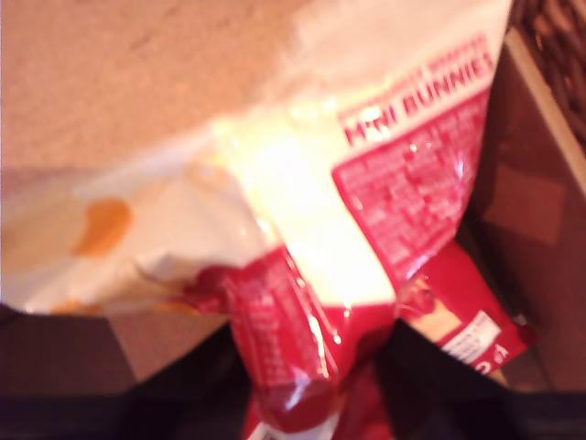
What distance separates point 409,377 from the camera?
Around 8.2 centimeters
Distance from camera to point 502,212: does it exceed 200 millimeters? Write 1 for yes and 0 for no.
0
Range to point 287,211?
Around 8.3 centimeters
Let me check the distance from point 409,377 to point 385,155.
Around 4.6 centimeters
